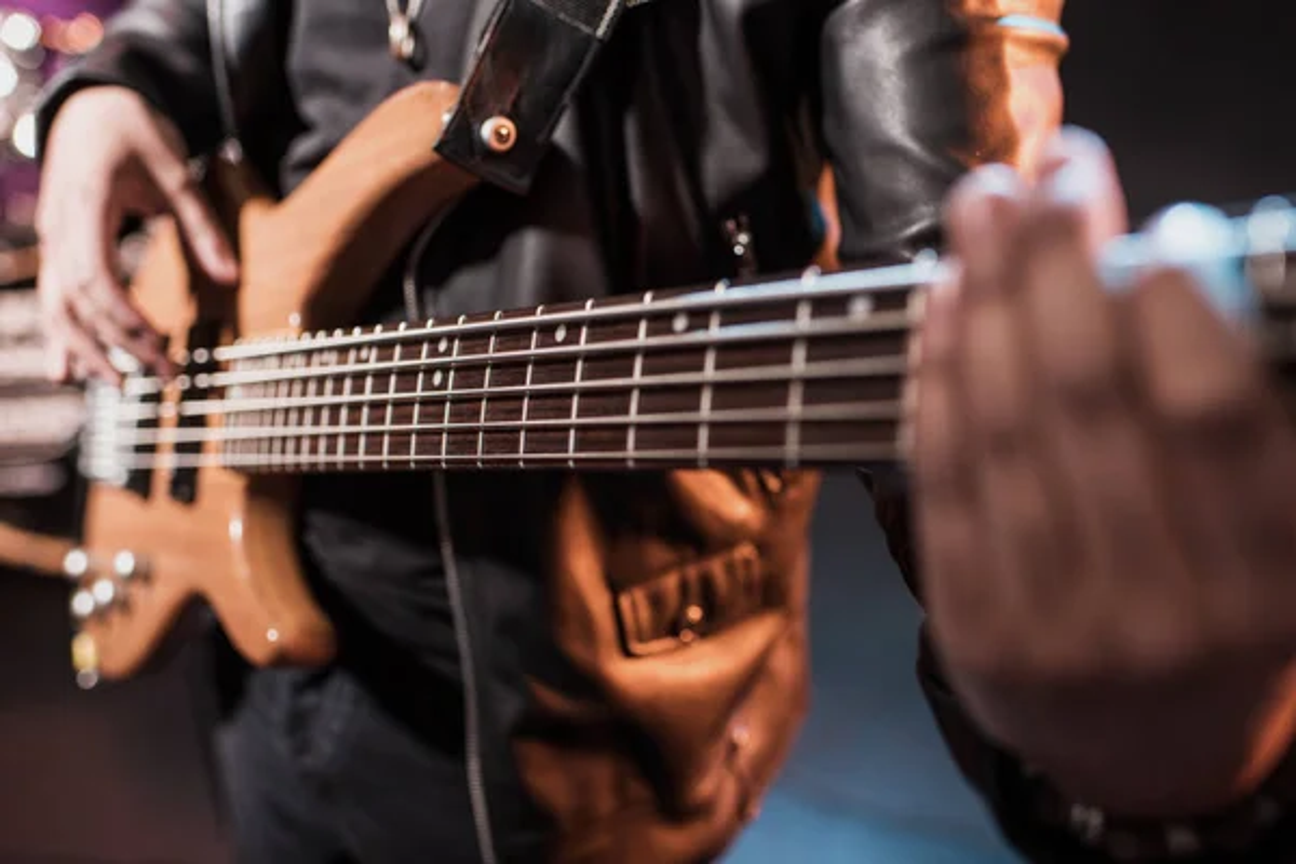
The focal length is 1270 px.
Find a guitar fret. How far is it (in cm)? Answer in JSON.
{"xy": [709, 381], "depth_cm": 37.2}
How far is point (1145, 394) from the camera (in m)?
0.281
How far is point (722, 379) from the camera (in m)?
0.368
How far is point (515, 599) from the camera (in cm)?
53.1
